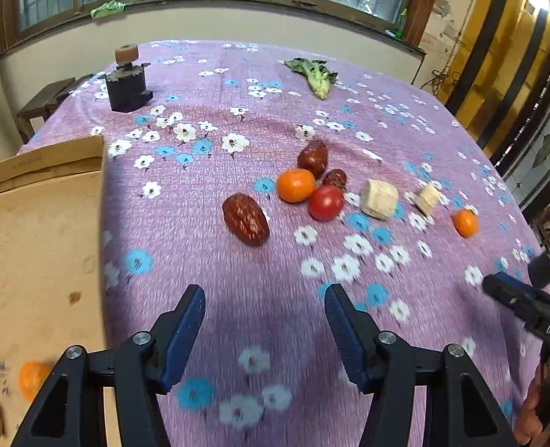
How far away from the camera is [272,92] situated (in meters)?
0.359

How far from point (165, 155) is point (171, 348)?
209mm

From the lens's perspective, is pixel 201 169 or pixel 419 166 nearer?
pixel 201 169

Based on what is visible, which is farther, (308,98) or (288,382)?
(308,98)

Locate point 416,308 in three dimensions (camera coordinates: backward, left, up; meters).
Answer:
(-0.182, -0.123, -0.072)

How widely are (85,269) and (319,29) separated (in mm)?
1359

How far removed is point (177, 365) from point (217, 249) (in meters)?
0.116

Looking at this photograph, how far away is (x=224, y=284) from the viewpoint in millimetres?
168

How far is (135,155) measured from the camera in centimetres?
22.5

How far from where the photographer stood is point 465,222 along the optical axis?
0.237 metres

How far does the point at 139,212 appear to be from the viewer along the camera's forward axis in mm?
189

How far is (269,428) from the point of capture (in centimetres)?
11.3

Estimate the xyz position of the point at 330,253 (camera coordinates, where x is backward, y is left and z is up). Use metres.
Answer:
(-0.198, -0.046, -0.025)

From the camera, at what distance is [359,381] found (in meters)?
0.066

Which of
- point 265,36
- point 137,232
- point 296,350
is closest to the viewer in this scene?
point 296,350

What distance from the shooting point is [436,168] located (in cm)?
32.7

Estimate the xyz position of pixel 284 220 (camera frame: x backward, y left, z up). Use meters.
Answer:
(-0.211, -0.008, 0.002)

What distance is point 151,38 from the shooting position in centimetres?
90.2

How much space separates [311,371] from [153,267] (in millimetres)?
132

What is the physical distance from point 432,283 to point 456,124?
0.567 metres

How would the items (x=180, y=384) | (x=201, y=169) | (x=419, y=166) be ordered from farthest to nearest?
1. (x=419, y=166)
2. (x=201, y=169)
3. (x=180, y=384)

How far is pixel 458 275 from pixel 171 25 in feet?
4.687
